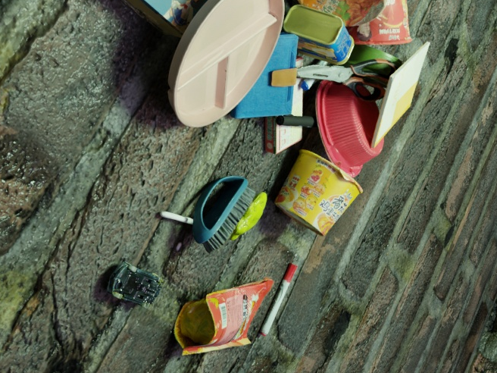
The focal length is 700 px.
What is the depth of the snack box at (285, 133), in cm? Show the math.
Opposite edges: (297, 82), (267, 152)
True size parallel to the image plane: about 13.1 cm
Size in pixels = sqrt((297 - 267)^2 + (152 - 82)^2) = 76 px
Depth = focal length * true size / size in pixels = 700 * 13.1 / 76 = 120.7 cm
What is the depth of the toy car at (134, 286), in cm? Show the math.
Opposite edges: (110, 275), (158, 294)
True size parallel to the image plane: about 7.3 cm
Size in pixels = sqrt((158 - 110)^2 + (294 - 275)^2) = 52 px
Depth = focal length * true size / size in pixels = 700 * 7.3 / 52 = 98.3 cm
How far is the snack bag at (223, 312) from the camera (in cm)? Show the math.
Opposite edges: (182, 353), (273, 280)
True size parallel to the image plane: about 19.8 cm
Size in pixels = sqrt((273 - 182)^2 + (353 - 280)^2) = 117 px
Depth = focal length * true size / size in pixels = 700 * 19.8 / 117 = 118.5 cm
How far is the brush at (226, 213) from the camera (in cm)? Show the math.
Opposite edges: (241, 176), (199, 243)
True size parallel to the image plane: about 12.3 cm
Size in pixels = sqrt((241 - 199)^2 + (243 - 176)^2) = 79 px
Depth = focal length * true size / size in pixels = 700 * 12.3 / 79 = 109.0 cm
